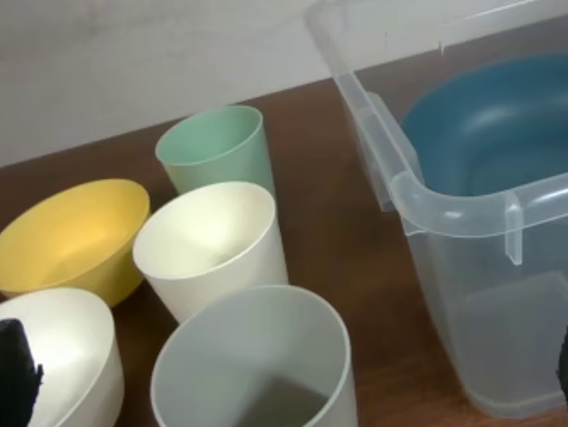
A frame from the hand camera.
The lateral correction needed for the yellow bowl at (x=60, y=246) is to the left.
The lateral offset of the white bowl at (x=65, y=315) from the gripper fingertips is 14.1 cm to the left.
The forward offset of the white bowl at (x=65, y=315) from the gripper's fingertips along the gripper's pointing direction is 18.0 cm.
The remaining forward travel before the fingers are even with the yellow bowl at (x=60, y=246) is 28.2 cm.
